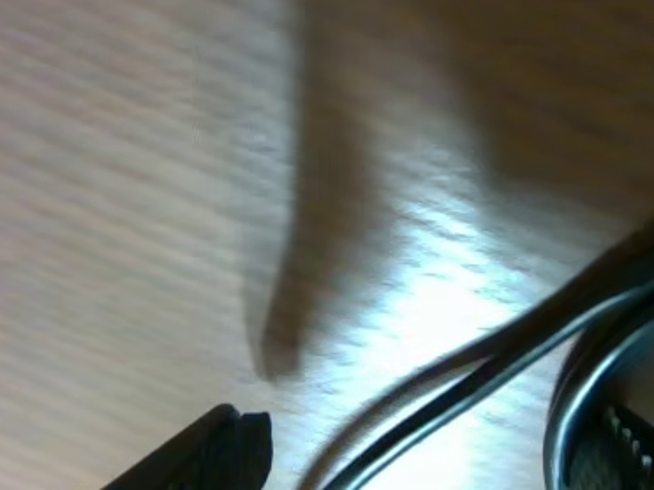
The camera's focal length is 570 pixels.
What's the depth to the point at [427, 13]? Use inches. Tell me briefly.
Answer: The distance between the lens and the point at [427, 13] is 2.6in.
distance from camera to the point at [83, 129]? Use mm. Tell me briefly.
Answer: The point at [83, 129] sits 90mm from the camera.
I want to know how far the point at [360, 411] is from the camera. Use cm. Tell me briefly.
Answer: From where the picture was taken, the point at [360, 411] is about 10.4cm away.
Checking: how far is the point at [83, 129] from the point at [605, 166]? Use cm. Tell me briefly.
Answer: Measured point to point, the point at [83, 129] and the point at [605, 166] are 7.4cm apart.
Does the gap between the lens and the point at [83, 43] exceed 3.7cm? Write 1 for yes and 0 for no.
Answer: 1
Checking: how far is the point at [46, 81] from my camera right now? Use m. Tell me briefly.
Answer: The distance from the camera to the point at [46, 81] is 0.088m.
